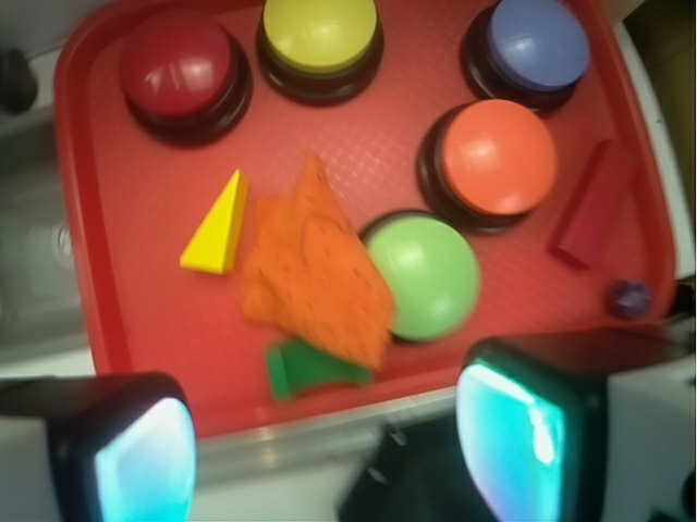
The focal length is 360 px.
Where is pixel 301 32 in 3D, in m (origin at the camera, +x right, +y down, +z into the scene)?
(-0.018, -0.140, 0.208)

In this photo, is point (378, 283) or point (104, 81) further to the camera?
point (104, 81)

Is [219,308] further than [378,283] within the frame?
Yes

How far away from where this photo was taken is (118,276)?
23.1 cm

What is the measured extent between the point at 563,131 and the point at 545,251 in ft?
0.299

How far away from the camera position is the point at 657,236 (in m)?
0.245

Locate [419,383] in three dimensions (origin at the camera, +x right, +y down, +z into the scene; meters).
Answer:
(0.057, 0.076, 0.230)

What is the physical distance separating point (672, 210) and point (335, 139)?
0.912ft

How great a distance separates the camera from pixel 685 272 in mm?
263

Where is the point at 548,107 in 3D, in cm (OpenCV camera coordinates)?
(14.9, -10.9, 23.5)

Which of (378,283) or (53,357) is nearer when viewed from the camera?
(378,283)

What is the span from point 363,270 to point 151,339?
147 millimetres

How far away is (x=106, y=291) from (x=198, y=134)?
11.7 cm

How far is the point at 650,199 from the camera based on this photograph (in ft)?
0.804

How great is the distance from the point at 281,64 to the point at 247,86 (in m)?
0.027

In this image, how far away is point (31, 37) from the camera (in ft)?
0.749

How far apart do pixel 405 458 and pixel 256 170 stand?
204mm

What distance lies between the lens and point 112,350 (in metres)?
0.220

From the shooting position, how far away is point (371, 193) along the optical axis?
0.237m

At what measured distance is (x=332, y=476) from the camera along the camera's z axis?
23.2cm

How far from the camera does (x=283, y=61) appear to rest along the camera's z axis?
0.216m
